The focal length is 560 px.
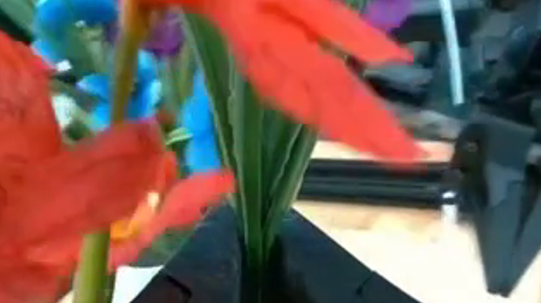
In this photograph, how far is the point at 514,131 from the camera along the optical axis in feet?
0.94

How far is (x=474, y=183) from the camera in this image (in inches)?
11.66

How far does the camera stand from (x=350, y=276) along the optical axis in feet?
0.25

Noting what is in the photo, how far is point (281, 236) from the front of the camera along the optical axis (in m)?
0.09

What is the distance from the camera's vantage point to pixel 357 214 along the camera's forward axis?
595 mm

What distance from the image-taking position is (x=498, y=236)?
0.895ft

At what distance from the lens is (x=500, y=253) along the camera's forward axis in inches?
10.61

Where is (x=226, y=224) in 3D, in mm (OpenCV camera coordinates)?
(-8, 12, 94)

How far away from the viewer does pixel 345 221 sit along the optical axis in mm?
583

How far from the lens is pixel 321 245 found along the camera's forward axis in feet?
0.29
